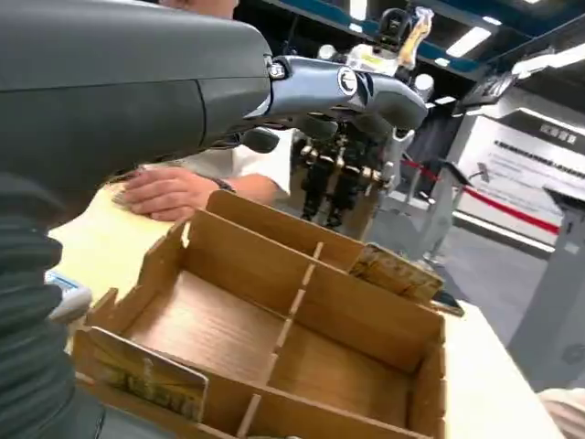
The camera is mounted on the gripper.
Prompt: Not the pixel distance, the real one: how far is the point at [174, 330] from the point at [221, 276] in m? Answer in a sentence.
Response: I'd say 0.058 m.

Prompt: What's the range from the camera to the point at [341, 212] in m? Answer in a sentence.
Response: It's roughly 2.070 m from the lens.

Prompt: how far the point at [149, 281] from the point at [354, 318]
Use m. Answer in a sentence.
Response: My estimate is 0.140 m.

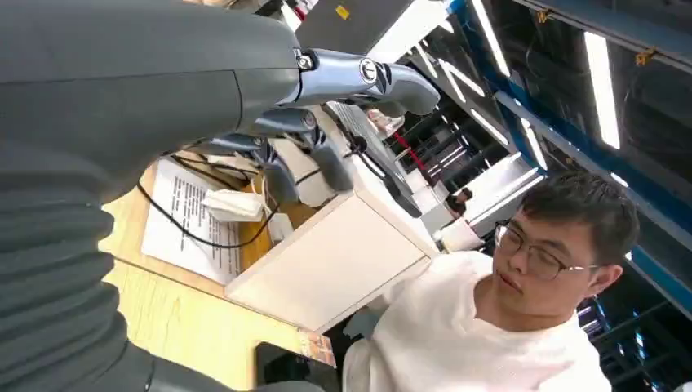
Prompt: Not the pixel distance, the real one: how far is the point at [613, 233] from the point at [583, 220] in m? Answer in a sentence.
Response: I'd say 0.037 m.

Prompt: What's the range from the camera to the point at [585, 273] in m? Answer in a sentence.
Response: It's roughly 0.425 m from the lens.

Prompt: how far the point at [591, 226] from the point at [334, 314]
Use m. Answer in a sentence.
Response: My estimate is 0.352 m.

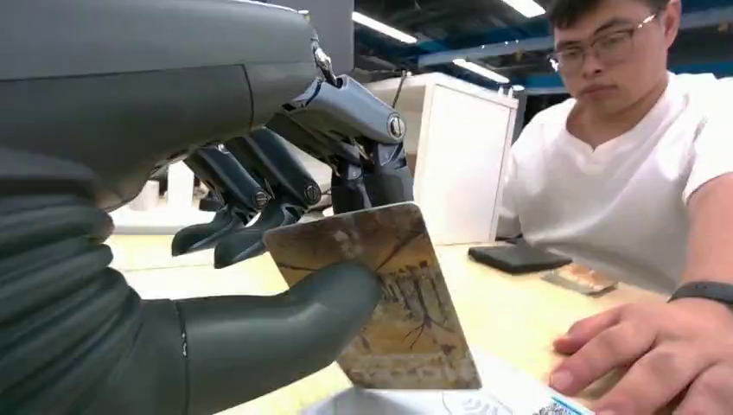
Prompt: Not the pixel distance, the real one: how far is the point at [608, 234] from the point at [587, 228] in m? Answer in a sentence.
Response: I'd say 0.030 m.

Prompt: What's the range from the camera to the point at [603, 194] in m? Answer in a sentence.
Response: It's roughly 0.583 m from the lens.

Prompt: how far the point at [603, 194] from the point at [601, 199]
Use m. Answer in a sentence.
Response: My estimate is 0.008 m.

